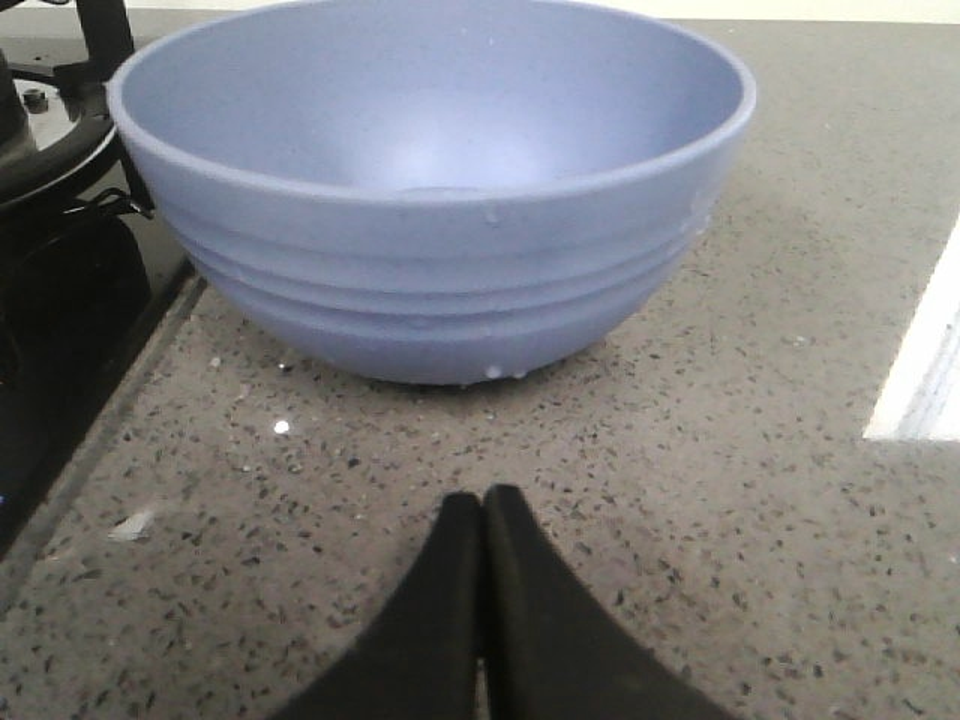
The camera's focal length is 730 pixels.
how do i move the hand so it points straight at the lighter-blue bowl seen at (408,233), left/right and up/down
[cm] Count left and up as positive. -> (1.3, 4.5)
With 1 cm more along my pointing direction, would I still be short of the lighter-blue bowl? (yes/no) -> yes
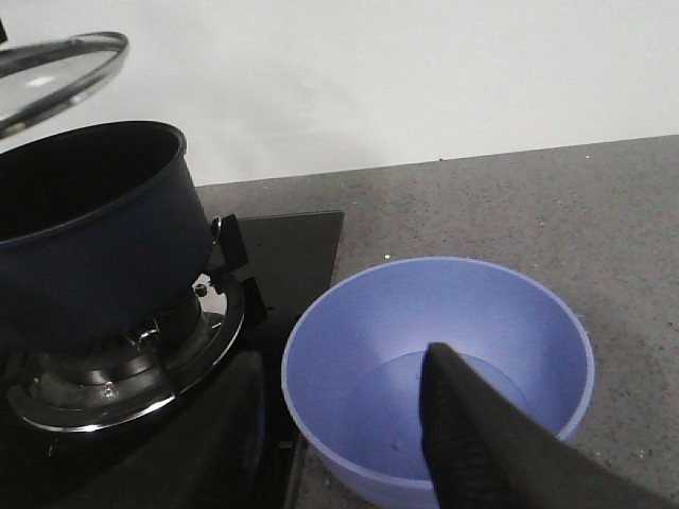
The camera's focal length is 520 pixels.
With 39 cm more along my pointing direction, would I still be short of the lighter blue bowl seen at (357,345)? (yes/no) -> no
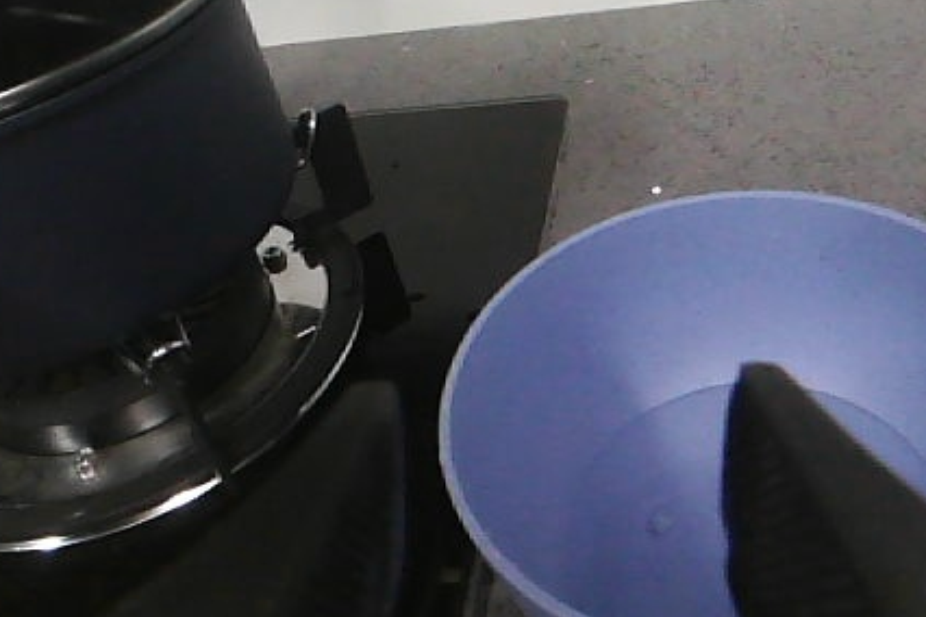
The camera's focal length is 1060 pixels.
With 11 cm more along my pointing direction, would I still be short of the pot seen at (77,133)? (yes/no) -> yes
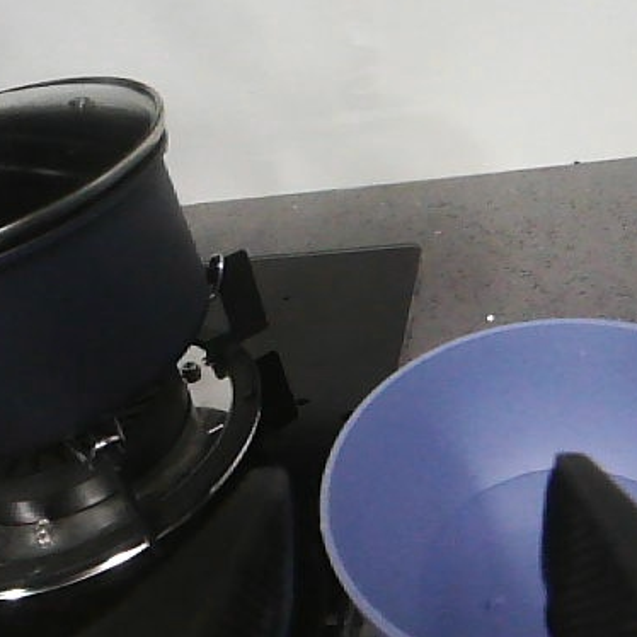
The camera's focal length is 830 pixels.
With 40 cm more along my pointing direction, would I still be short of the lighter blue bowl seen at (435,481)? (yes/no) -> no
